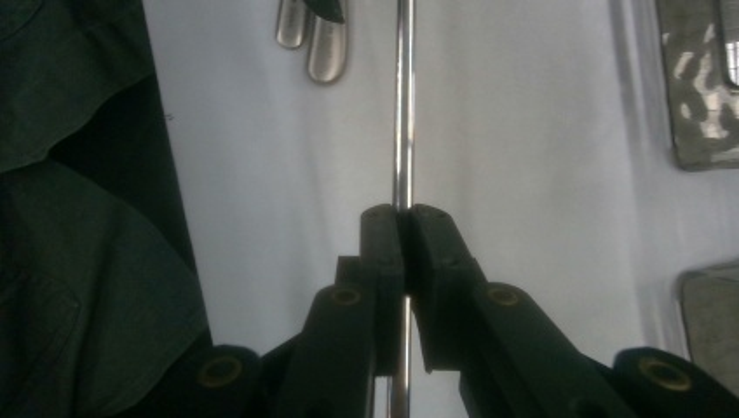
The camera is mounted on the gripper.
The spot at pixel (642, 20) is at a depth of 7.7 inches.
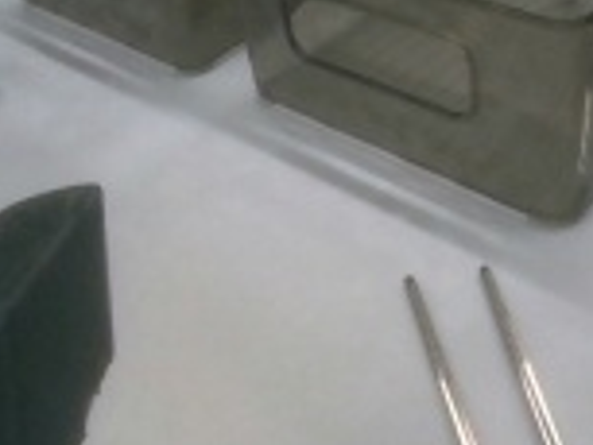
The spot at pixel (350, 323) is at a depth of 10.1 inches.
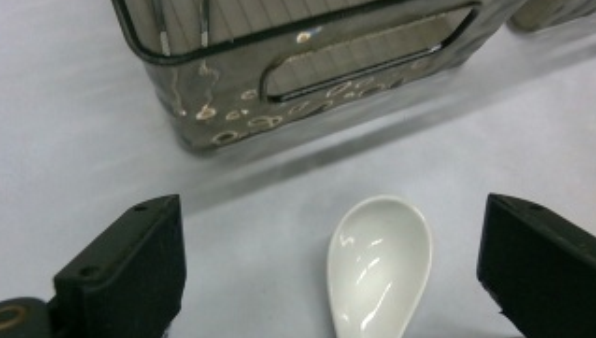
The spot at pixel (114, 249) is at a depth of 2.8 inches.
